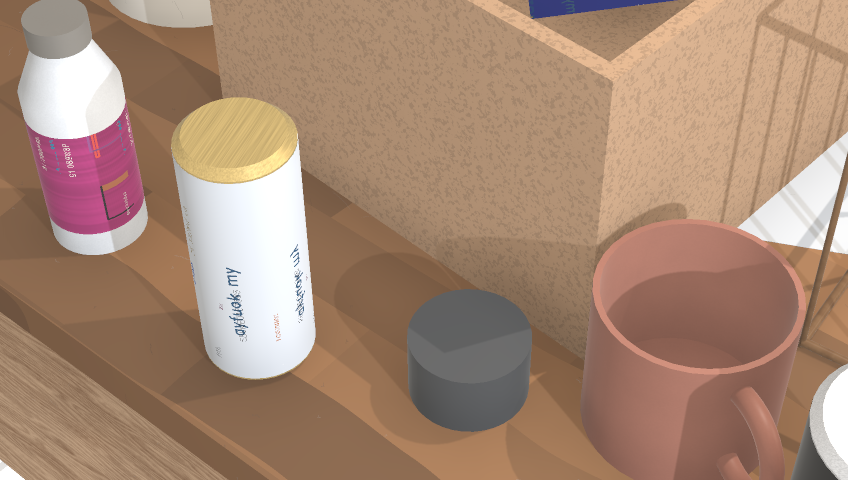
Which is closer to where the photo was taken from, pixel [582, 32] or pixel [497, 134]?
Pixel [497, 134]
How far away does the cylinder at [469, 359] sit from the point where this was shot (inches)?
26.4 inches
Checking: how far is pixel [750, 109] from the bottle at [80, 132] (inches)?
12.4 inches
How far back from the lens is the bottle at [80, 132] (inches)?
28.0 inches
